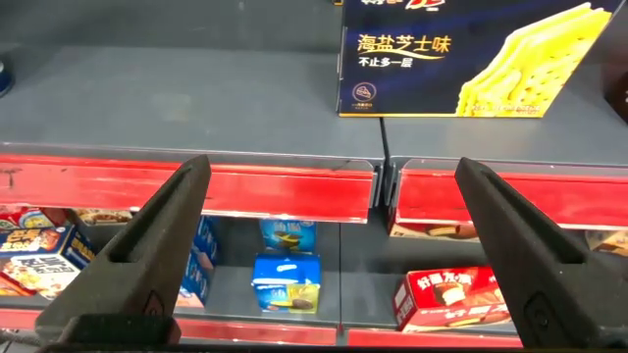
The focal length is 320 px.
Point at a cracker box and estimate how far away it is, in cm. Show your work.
Pixel: (445, 58)
Edge pixels: (340, 58), (581, 58)
Size in pixels = 581 − 340 = 241 px
True size ≈ 15.7 cm
Depth = focal length × true size ÷ size in pixels = 320 × 15.7 ÷ 241 = 20.8 cm
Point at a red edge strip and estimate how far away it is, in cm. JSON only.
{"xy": [16, 318], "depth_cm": 54.4}
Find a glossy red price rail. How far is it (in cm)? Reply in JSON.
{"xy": [310, 194], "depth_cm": 22.6}
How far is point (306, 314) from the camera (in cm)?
53.0
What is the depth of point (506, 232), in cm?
9.2
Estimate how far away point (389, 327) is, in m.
0.522
